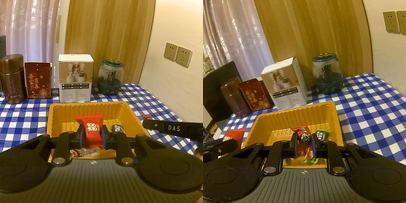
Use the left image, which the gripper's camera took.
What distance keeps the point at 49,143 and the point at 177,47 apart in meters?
0.668

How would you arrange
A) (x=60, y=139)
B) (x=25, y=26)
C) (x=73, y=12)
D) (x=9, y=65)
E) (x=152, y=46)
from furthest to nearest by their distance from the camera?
(x=25, y=26), (x=152, y=46), (x=73, y=12), (x=9, y=65), (x=60, y=139)

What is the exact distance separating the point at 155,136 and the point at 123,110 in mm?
160

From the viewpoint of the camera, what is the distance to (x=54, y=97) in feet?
1.647

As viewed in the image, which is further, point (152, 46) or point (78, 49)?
point (152, 46)

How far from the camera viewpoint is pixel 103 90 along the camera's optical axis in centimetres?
57.6

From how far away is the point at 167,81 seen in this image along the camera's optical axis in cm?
57.8

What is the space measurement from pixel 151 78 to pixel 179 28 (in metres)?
0.369

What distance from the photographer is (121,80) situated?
22.06 inches

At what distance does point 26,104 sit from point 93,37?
1.440 feet

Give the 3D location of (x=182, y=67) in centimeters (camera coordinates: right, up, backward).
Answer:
(41.7, 16.8, -47.4)

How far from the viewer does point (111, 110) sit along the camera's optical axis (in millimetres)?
428

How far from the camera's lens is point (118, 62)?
0.527m

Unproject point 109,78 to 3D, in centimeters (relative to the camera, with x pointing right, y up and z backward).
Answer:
(3.6, 10.6, -53.2)

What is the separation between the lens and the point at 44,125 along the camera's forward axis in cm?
35.2

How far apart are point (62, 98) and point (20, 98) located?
191 mm

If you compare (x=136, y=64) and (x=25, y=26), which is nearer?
(x=136, y=64)

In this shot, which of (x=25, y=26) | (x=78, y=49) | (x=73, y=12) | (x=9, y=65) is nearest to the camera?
(x=9, y=65)

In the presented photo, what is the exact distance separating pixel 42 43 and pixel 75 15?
2.915 ft

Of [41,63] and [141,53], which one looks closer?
[41,63]

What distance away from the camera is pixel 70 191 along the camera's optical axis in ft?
0.126

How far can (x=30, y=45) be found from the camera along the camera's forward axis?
1039mm

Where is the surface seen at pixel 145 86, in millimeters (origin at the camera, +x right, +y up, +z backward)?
(299, 103, -746)
